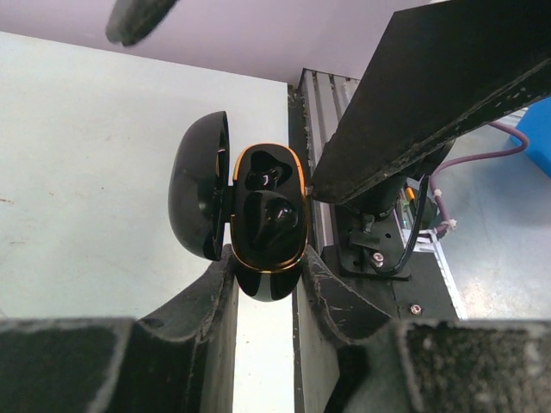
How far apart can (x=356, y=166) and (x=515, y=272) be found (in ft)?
1.215

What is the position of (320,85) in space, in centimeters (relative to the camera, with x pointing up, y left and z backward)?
(19.7, -7.4, -60.3)

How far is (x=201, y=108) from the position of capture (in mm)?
493

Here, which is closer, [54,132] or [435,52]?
[435,52]

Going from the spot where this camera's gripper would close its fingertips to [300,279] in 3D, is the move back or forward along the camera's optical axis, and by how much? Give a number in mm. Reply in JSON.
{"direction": "back", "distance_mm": 21}

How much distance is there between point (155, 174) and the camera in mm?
392

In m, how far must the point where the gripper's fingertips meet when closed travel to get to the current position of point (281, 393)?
0.161

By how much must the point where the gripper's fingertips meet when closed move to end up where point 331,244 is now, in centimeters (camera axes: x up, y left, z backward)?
(-2.0, -5.7, -21.5)

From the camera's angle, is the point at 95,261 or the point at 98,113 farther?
the point at 98,113

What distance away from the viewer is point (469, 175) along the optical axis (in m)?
0.499

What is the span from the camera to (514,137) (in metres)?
0.585

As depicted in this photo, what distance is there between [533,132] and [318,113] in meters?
0.326

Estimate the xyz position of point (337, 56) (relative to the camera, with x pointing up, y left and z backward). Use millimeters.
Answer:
(251, -105, -617)

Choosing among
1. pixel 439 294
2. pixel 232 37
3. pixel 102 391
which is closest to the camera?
pixel 102 391

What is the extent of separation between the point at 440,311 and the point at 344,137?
0.900 feet

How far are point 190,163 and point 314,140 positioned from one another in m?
0.399

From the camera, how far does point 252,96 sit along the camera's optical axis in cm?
53.9

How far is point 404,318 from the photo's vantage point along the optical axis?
1.045 feet

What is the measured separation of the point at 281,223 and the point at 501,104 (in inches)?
2.63

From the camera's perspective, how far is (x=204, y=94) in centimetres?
52.0

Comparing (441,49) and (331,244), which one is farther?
(331,244)

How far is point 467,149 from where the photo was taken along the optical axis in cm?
54.6

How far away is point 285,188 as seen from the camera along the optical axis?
0.117 meters

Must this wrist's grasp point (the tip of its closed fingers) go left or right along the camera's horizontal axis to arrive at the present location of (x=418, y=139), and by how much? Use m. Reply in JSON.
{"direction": "right", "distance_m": 0.040}

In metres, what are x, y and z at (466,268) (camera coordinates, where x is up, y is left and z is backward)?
(-0.064, -0.197, -0.378)

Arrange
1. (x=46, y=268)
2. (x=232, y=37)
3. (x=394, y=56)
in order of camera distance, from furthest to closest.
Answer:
(x=232, y=37), (x=46, y=268), (x=394, y=56)

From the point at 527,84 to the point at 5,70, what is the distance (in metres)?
0.575
